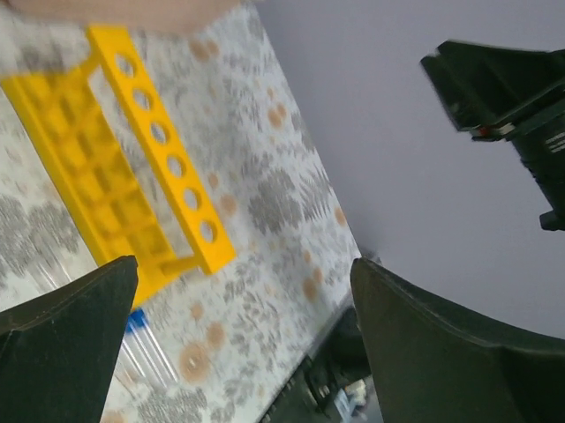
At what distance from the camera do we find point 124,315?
13.1cm

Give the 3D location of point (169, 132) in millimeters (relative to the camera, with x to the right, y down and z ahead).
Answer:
(-103, -71, 335)

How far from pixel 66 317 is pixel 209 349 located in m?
0.351

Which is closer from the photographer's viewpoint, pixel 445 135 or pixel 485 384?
pixel 485 384

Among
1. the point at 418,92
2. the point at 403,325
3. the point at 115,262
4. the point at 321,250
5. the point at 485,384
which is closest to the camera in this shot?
the point at 485,384

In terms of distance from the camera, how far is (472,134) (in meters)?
0.373

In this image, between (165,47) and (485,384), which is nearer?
(485,384)

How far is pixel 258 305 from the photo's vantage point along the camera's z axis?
49.7 cm

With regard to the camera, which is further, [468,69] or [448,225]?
[448,225]

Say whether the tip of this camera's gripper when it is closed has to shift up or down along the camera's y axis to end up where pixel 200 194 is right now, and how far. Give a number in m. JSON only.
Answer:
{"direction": "up", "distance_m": 0.036}

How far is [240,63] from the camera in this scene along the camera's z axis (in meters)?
0.653

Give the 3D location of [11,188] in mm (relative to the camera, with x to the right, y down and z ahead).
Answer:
(-226, -20, 296)

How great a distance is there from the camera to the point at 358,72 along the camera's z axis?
77.4 centimetres

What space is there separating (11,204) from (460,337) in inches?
13.29

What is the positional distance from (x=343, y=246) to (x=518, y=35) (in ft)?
1.499

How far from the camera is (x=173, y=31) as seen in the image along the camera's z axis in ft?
1.620

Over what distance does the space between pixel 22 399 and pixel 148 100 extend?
30.4 cm

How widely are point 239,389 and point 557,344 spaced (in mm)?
413

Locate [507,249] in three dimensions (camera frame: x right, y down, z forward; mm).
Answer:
(431, 74, 765)

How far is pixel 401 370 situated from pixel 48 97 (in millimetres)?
365

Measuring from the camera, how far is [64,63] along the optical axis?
37.4 cm

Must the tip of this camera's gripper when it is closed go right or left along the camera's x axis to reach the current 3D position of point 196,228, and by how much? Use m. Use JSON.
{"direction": "left", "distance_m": 0.061}

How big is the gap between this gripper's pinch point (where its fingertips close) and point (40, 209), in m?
0.254

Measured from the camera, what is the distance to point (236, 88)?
0.617 m

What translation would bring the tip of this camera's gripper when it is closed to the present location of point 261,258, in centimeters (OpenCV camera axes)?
(-1.5, 4.6, 38.7)

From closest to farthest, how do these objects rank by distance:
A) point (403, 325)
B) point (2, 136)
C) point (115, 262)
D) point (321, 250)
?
point (403, 325) < point (115, 262) < point (2, 136) < point (321, 250)

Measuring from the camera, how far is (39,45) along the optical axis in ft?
1.167
